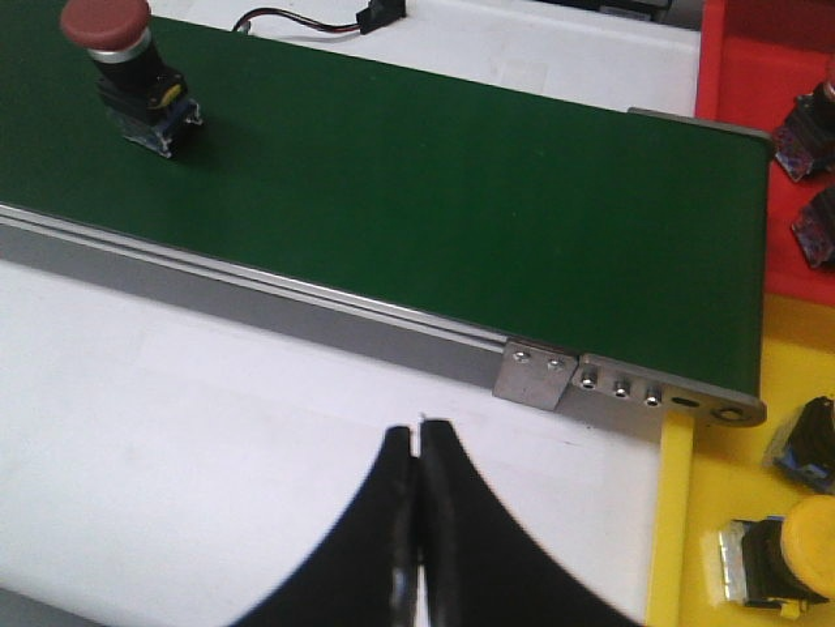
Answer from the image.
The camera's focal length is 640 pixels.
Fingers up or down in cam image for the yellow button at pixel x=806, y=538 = Down.
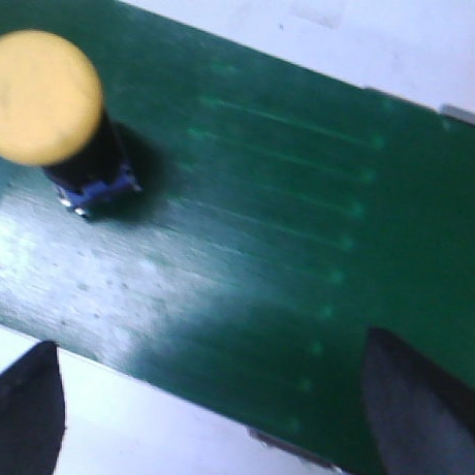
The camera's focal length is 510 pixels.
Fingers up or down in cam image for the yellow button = Up.
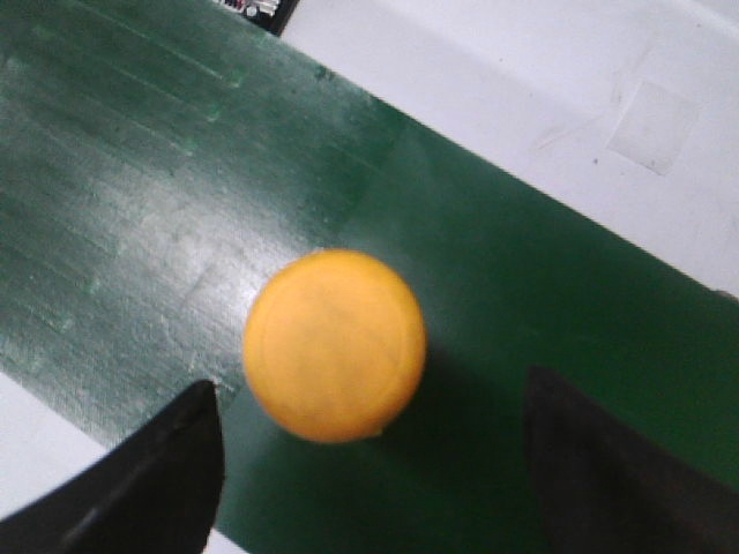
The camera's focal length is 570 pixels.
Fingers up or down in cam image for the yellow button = Up.
